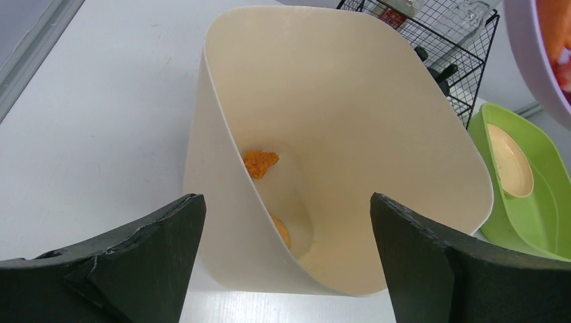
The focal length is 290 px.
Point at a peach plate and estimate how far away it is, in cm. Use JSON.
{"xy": [512, 162], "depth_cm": 73.9}
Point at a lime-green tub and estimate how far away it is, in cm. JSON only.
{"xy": [539, 209], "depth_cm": 70.9}
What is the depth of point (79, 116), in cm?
38.6
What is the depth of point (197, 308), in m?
0.346
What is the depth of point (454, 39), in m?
0.499
